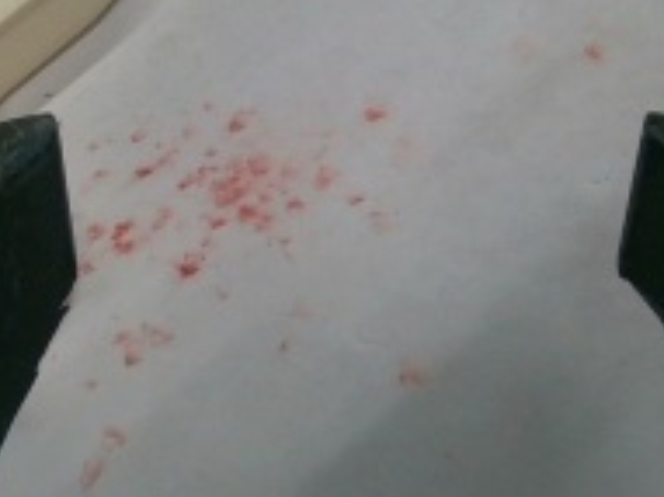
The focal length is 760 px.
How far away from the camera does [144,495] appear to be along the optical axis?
13.6cm

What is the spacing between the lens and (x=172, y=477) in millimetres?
136

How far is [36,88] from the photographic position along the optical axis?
200 mm

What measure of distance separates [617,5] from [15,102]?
0.498ft

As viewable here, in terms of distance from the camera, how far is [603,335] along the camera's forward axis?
124mm

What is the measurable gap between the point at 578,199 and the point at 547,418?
0.04 m

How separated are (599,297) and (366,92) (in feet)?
0.22

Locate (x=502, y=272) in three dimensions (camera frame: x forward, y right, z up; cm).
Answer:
(13.5, 3.0, -0.4)

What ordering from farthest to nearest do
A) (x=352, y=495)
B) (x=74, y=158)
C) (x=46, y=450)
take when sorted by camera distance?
1. (x=74, y=158)
2. (x=46, y=450)
3. (x=352, y=495)

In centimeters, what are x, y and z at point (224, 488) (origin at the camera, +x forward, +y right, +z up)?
(13.2, -1.9, -4.1)

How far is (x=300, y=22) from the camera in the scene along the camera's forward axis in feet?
0.59

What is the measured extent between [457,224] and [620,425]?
4.5 centimetres

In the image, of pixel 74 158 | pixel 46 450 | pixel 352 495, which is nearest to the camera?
pixel 352 495

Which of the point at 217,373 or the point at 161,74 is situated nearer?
the point at 217,373

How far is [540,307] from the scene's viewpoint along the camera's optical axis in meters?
0.13

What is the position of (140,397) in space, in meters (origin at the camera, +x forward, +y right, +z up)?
(0.145, -0.037, -0.029)

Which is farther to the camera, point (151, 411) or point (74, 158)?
point (74, 158)

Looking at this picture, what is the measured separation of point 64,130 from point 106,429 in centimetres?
8.2

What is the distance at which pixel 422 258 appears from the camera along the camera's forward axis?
14.1 cm

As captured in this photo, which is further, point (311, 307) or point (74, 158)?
point (74, 158)

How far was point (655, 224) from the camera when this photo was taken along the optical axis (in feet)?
0.31

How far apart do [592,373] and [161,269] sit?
87 millimetres

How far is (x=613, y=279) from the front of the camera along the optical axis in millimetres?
128
